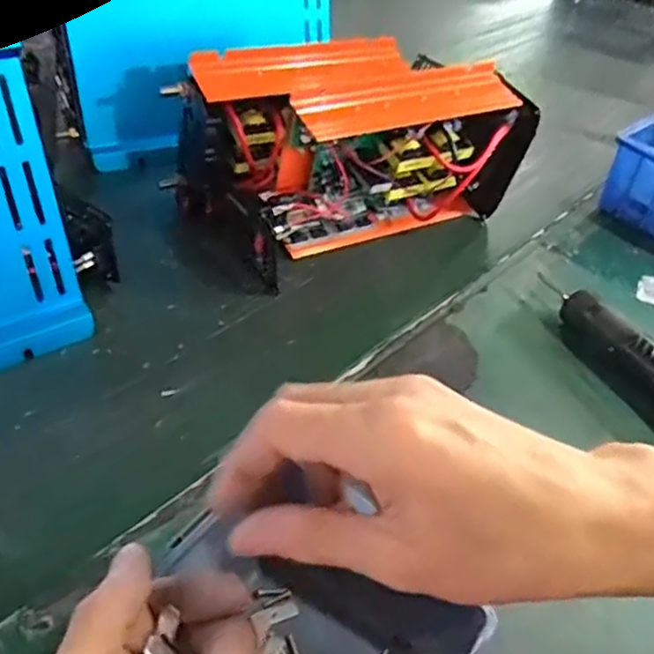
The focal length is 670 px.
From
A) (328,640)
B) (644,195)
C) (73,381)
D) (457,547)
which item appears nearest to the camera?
(457,547)

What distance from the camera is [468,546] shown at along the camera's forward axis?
0.687 ft

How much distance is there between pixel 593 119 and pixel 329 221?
1.631 ft

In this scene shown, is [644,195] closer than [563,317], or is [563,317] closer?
[563,317]

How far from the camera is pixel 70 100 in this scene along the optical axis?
661 millimetres

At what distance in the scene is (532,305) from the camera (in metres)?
0.570

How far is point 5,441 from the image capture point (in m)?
0.426

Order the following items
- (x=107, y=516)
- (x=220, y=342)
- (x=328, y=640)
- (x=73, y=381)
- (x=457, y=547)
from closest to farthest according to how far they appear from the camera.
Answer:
(x=457, y=547), (x=328, y=640), (x=107, y=516), (x=73, y=381), (x=220, y=342)

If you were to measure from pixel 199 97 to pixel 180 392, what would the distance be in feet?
0.813

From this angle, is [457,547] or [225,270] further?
[225,270]

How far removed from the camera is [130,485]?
0.412m

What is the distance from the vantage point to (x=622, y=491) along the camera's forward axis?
0.221m

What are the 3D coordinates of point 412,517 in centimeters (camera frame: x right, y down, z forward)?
(2.8, 6.1, 21.6)

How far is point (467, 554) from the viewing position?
0.210 meters

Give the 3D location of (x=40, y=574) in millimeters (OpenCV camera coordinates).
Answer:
(-151, 131, 356)

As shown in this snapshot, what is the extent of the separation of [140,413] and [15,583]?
0.438ft

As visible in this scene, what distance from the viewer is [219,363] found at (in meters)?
0.501

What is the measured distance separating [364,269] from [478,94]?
0.181 m

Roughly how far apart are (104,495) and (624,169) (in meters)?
0.562

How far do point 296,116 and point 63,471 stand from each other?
0.310m

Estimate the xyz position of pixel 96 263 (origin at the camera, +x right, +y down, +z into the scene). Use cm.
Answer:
(-18.1, -5.0, 52.9)

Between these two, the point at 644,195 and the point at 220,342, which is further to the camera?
the point at 644,195

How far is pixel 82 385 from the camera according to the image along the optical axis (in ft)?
1.527
